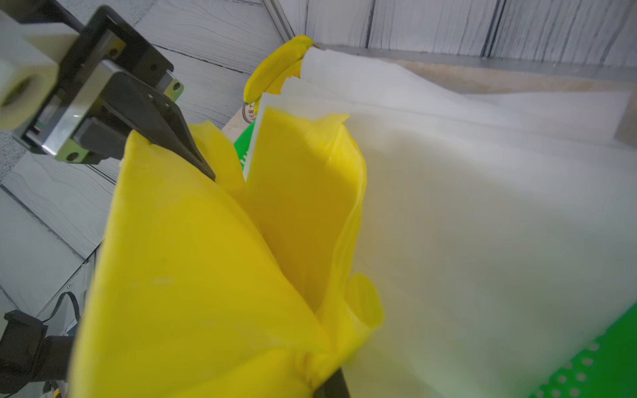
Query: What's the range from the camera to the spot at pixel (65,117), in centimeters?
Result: roughly 13.0 cm
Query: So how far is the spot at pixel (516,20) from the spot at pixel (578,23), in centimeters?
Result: roughly 5.8 cm
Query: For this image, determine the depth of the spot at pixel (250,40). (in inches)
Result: roughly 22.2 in
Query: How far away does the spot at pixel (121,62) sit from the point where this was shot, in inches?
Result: roughly 5.5 in
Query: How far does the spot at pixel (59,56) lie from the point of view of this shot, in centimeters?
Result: roughly 12.3 cm
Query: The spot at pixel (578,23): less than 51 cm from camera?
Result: yes
